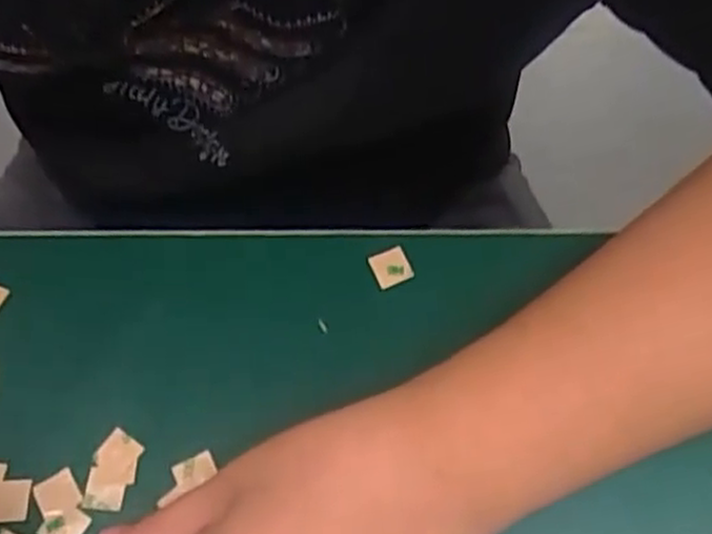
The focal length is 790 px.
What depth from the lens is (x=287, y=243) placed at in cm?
34.8

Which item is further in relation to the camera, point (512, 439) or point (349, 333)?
point (349, 333)

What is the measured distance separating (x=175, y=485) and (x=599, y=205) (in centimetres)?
37.6

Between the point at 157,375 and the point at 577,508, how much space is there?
17.4cm

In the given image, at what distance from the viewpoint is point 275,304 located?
0.34 metres

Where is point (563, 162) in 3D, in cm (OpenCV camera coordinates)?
(15.3, -7.8, 58.2)

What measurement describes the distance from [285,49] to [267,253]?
0.09m

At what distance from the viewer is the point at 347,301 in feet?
1.11

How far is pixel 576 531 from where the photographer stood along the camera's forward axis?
0.959 ft

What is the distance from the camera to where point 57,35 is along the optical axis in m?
0.29

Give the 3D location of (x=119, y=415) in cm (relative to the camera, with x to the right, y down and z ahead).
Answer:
(-9.5, 6.0, 32.2)

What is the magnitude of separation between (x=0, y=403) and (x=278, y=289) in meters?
0.12

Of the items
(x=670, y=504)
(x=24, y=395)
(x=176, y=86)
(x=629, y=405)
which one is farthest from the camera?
(x=176, y=86)

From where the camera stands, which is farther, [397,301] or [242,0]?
[397,301]

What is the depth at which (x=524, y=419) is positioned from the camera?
0.26 metres

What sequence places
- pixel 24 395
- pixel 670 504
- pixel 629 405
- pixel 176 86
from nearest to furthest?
pixel 629 405 → pixel 670 504 → pixel 24 395 → pixel 176 86

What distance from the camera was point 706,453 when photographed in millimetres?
304

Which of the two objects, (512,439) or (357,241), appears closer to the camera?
(512,439)

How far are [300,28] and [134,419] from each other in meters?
0.17

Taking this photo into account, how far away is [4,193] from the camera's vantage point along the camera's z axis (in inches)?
23.62

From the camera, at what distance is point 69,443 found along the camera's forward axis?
0.32 meters

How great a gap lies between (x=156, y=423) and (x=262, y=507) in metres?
0.09

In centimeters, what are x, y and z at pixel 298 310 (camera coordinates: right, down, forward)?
(-2.4, 1.8, 33.8)
